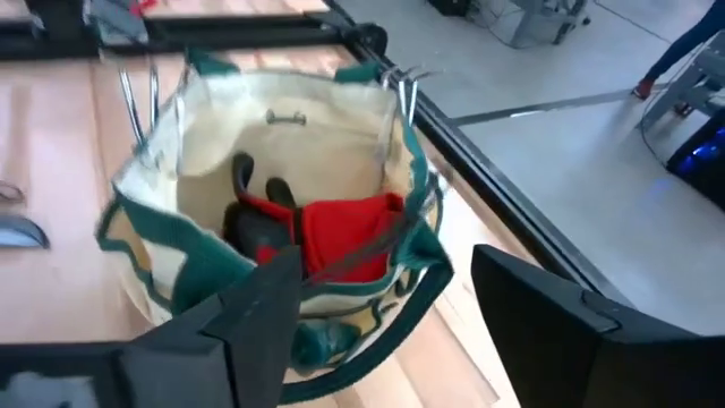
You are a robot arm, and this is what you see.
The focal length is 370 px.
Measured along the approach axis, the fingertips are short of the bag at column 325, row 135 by 6.8 inches.
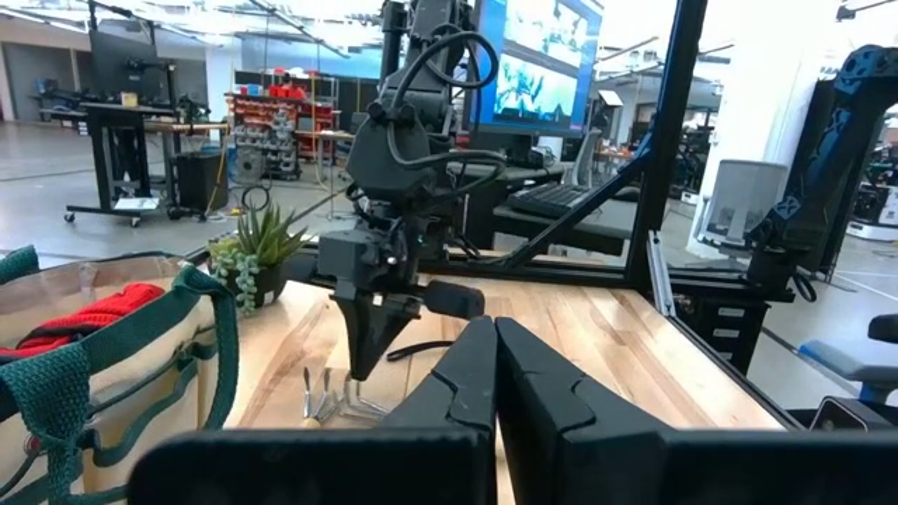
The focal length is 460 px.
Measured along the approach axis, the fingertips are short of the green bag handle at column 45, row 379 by 1.5 inches.
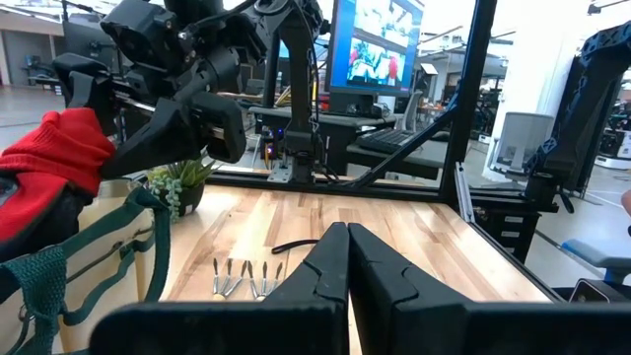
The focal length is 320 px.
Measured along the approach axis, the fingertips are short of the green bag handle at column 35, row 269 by 1.5 inches.
